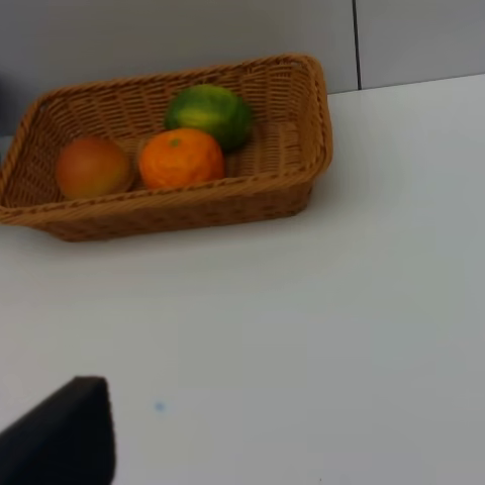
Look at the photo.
Operator: Is the gripper pointing at the light tan basket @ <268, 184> tightly enough, meaning within 1.3 inches? Format: JSON
Robot: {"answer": false}
Operator: The orange @ <182, 157> closer than 7 inches to the fingertips? Format: JSON
Robot: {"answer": false}
Operator: Along the approach axis, how far is the light tan basket ahead of the jaws? In inches, please. Format: JSON
Robot: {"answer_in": 14.1}
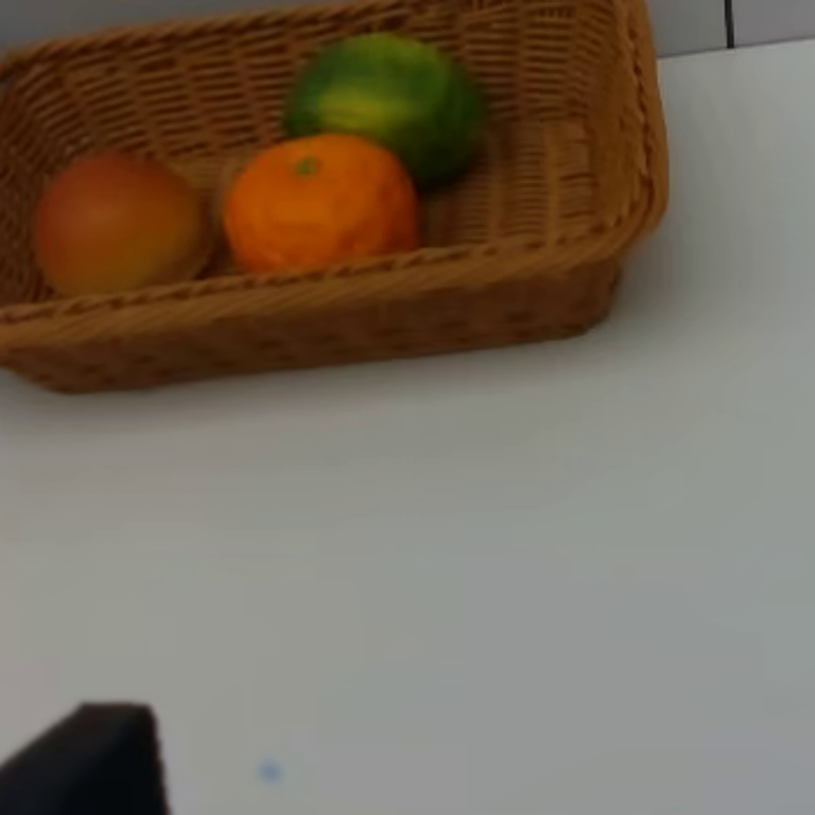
Operator: The orange @ <322, 200> closer than 20 inches to the fingertips? Format: JSON
Robot: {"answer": true}
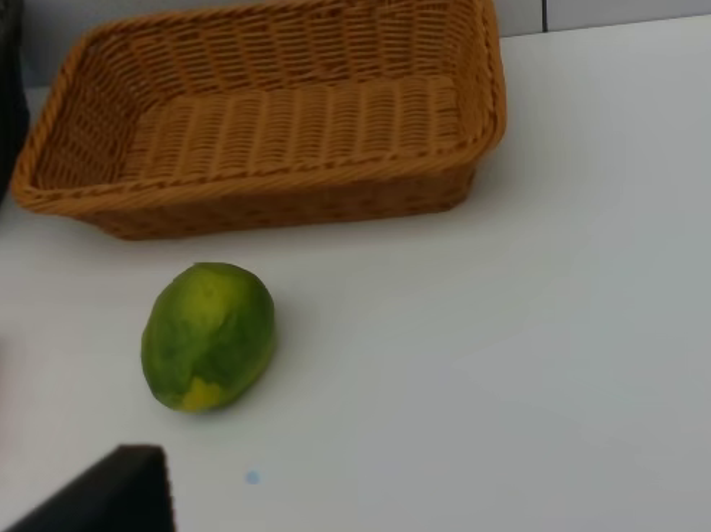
Operator: The green fruit closer than 5.6 inches to the fingertips? Format: JSON
Robot: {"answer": false}
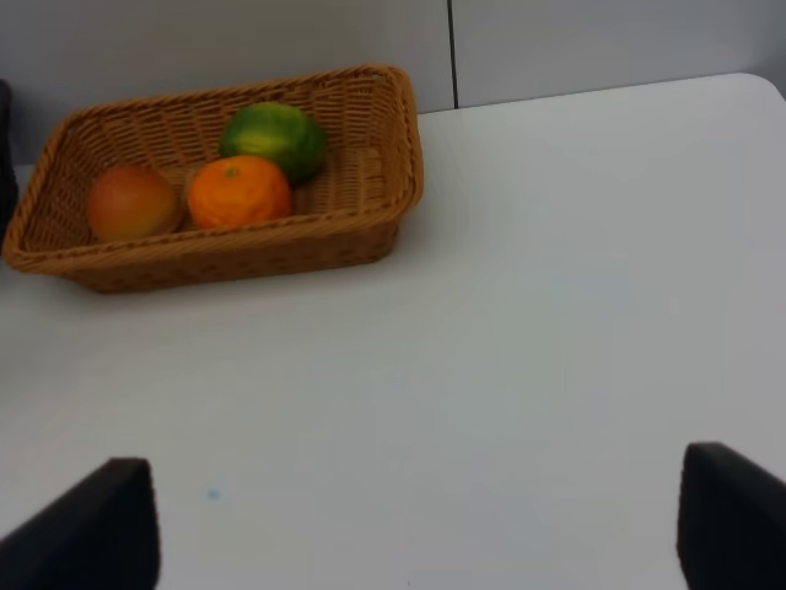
Operator: The orange @ <238, 191> closer than 29 inches to the fingertips? Format: JSON
Robot: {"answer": true}
